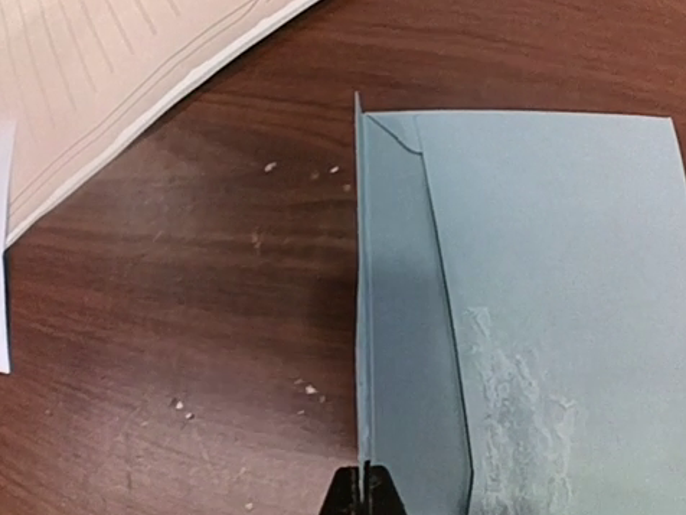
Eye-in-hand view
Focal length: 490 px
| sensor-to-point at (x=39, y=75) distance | 18.1 cm |
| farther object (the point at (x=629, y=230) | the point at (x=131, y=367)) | the point at (x=131, y=367) |
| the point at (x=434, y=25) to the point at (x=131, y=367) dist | 16.5 cm |
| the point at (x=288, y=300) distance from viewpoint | 15.9 cm |
